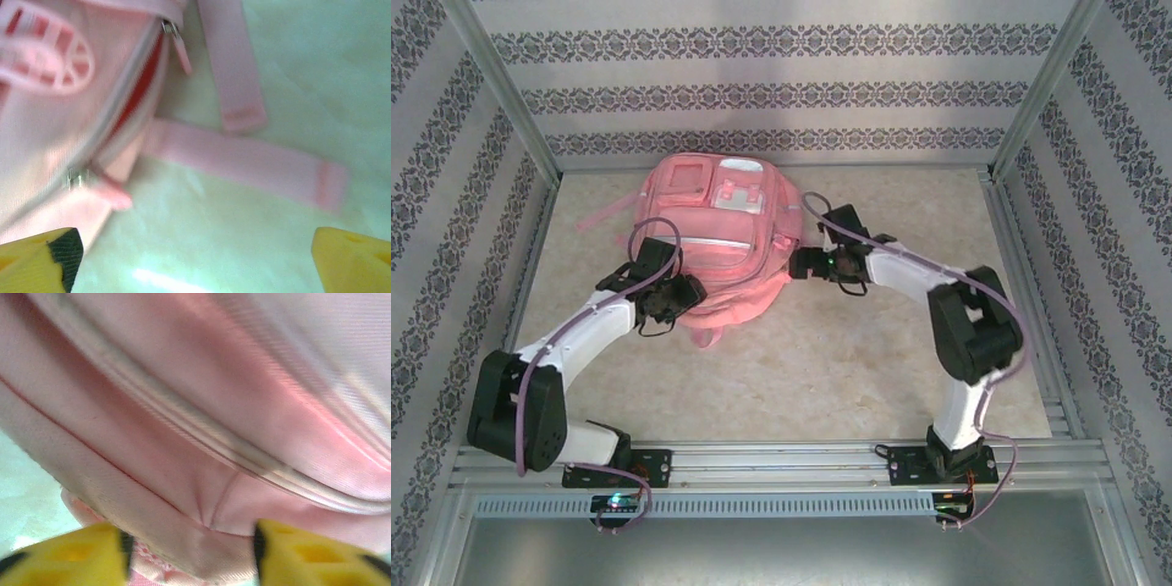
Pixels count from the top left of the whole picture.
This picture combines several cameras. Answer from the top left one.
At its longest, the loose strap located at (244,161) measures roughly 12.1 cm.
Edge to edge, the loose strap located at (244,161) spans 2.7 cm.
